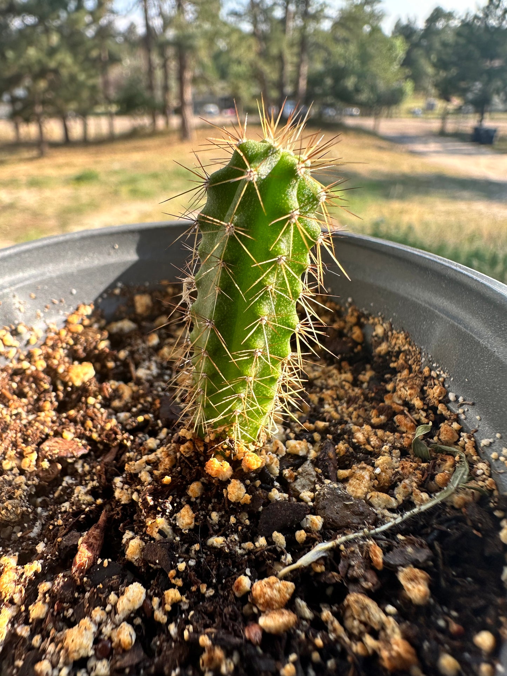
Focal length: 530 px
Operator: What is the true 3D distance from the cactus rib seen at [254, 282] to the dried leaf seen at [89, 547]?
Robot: 5.6 cm.
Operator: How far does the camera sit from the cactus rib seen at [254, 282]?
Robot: 9.5 cm.
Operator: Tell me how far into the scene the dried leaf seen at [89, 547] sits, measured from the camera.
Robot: 9.4 cm.
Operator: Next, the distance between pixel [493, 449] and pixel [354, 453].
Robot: 2.8 cm.
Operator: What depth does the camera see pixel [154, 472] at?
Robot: 10.9 cm.
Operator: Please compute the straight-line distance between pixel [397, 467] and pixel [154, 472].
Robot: 4.9 cm.
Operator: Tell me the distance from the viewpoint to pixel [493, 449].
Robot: 9.5 cm.
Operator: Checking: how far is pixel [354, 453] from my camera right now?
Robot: 11.1 cm.
